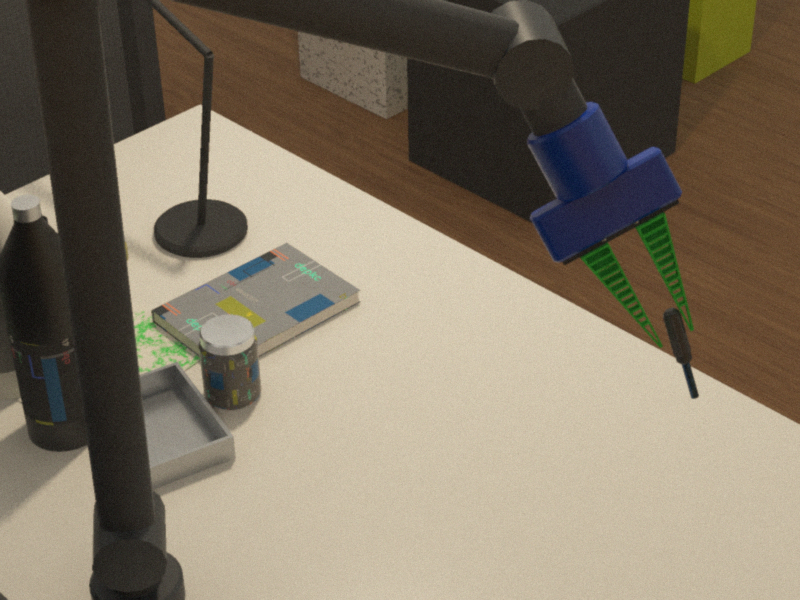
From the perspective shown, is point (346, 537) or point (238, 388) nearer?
point (346, 537)

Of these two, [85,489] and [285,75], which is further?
[285,75]

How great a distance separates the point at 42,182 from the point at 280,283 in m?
0.461

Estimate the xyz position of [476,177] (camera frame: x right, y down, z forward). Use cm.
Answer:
(16.0, -25.6, 337.2)

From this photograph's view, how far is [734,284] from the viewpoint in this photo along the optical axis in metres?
3.129

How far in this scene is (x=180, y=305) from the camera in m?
2.041

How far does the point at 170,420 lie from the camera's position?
1.886 m

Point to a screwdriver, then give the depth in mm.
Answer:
(680, 346), 1553 mm

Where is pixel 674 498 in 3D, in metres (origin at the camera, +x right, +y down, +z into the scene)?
(0.301, 0.218, 1.773)

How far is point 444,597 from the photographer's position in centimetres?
166.1

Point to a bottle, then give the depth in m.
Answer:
(40, 330), 1.746 m

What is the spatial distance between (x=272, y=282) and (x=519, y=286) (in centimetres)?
32.0

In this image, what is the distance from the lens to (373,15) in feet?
4.458

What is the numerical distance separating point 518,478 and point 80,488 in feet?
1.603

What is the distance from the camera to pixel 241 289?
2.067 metres

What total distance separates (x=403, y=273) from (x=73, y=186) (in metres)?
0.838

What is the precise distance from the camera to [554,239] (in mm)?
1513

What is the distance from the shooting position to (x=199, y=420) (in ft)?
6.185

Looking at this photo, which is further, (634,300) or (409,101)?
(409,101)
